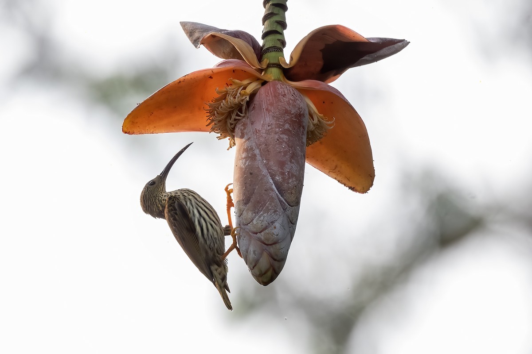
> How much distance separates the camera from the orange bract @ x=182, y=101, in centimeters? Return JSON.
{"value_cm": 76.6}
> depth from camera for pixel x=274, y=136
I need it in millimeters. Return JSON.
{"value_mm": 663}
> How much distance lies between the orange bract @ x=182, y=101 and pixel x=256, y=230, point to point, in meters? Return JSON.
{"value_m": 0.192}
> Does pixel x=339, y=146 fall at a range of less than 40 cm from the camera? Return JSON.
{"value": false}
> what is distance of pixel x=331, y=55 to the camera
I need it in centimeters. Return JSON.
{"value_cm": 75.6}
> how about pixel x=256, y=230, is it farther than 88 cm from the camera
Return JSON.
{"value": false}
